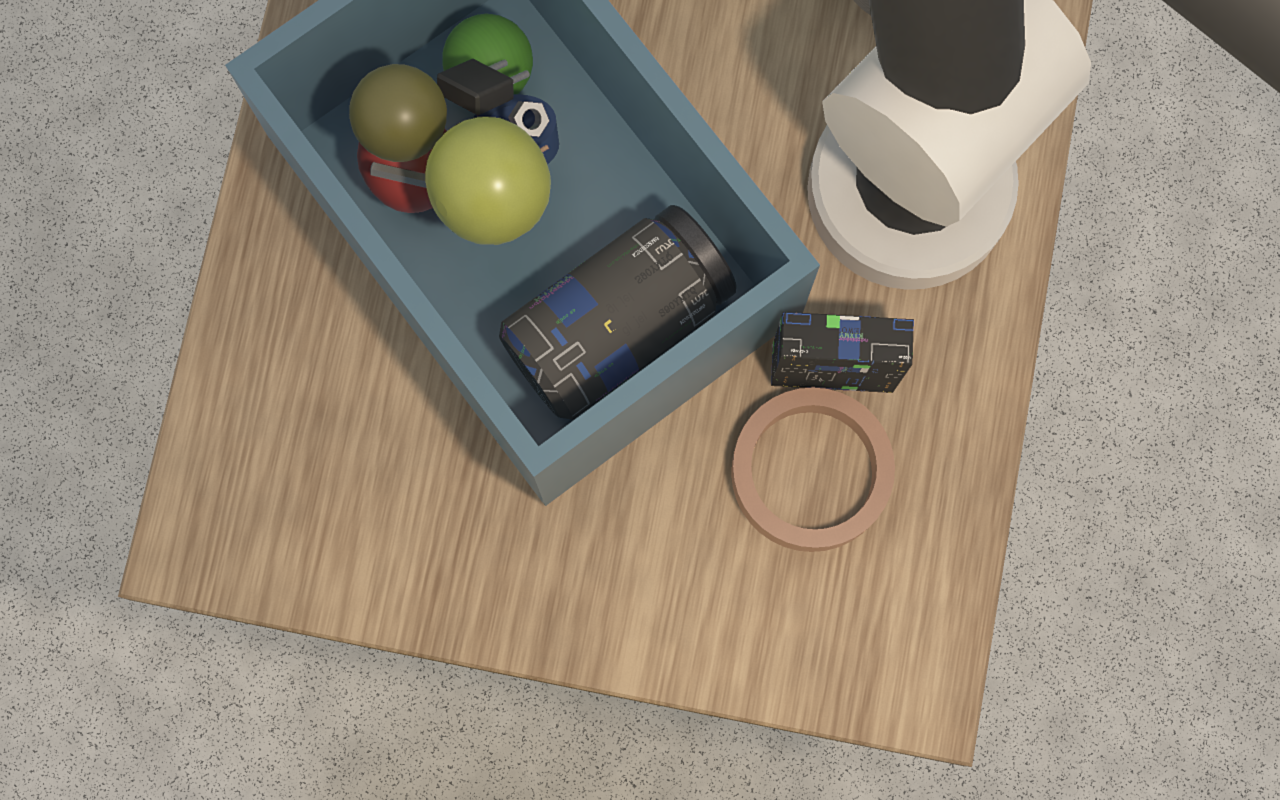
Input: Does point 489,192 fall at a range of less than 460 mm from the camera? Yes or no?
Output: No.
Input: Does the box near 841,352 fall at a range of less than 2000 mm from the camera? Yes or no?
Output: Yes.
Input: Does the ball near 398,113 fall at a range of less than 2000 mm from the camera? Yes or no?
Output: Yes.
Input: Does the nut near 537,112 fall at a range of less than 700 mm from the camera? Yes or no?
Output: No.
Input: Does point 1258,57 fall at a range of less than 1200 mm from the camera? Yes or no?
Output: Yes.
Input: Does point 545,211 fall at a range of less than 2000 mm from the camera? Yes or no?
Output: Yes.
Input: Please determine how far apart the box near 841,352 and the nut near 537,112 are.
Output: 229 mm.
